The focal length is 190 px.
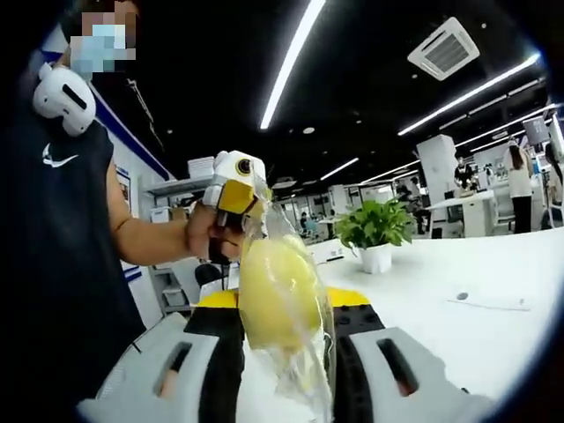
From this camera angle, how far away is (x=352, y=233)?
0.75 metres

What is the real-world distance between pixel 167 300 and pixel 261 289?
9.026 feet

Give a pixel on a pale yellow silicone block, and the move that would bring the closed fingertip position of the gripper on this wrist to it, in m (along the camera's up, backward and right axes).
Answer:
(278, 304), offset (0.015, 0.057, -0.013)

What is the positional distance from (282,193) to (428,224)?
4.09 meters

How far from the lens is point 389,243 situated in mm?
675

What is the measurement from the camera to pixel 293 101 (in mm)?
2468

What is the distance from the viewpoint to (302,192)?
18.461ft

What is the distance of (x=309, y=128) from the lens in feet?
10.68

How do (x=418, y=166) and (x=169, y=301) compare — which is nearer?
(x=169, y=301)

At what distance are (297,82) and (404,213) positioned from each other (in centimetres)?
223.0

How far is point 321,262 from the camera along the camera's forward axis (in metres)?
1.13

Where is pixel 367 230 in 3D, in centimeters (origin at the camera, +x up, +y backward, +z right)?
(-8.2, -64.0, 31.1)

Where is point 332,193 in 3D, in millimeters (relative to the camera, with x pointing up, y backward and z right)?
(459, -5482, 1491)

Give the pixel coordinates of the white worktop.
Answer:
[458, 326]

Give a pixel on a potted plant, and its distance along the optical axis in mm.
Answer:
(374, 233), 672 mm

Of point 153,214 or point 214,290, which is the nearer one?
point 214,290

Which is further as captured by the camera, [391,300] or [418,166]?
[418,166]

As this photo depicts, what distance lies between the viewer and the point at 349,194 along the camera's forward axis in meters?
5.46

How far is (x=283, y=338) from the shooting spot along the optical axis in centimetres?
6.7

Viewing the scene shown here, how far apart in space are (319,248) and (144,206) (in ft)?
7.52
